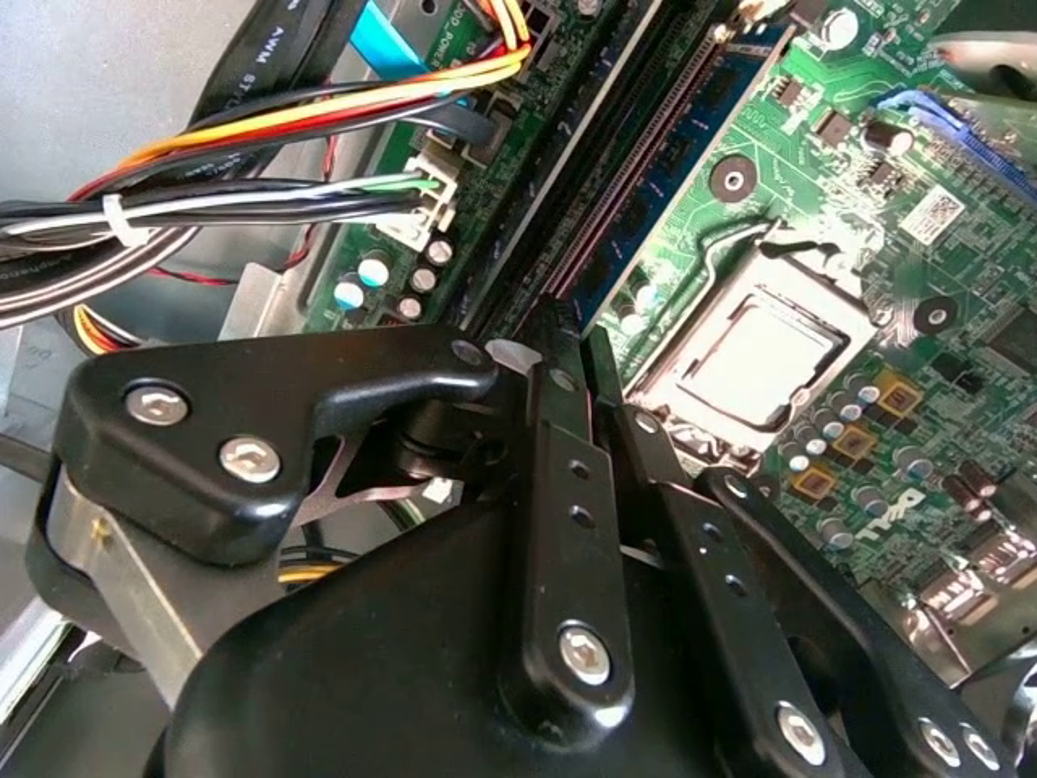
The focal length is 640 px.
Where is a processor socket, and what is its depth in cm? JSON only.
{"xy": [772, 339], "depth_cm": 17.9}
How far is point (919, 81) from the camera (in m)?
0.150
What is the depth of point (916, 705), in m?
0.083
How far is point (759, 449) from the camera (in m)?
0.199
